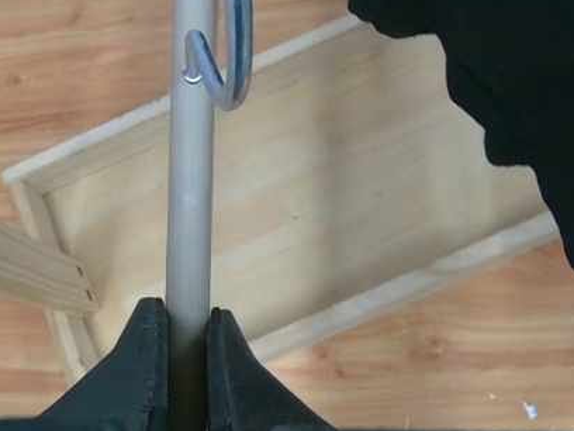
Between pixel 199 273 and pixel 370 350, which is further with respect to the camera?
pixel 370 350

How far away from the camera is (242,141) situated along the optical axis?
1.811 feet

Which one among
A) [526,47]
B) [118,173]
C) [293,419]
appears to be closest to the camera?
[293,419]

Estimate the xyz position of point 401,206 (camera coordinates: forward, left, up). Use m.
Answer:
(0.532, -0.094, 0.007)

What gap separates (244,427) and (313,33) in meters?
0.491

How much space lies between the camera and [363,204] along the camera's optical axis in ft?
1.750

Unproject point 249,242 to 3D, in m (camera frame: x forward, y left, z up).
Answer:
(0.525, 0.034, -0.024)

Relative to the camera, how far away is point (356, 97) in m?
0.562

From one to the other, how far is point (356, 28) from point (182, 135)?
0.437m

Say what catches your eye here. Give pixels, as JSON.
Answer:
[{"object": "empty hanger", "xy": [189, 165]}]

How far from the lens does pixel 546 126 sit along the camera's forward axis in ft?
0.860

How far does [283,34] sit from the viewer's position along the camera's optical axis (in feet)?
1.943

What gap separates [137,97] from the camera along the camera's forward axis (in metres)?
0.576

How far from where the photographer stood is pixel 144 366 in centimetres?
9.7

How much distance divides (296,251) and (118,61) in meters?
0.260

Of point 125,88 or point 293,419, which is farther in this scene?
point 125,88

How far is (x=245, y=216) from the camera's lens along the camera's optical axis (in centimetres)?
53.1

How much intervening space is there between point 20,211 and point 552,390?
17.62 inches
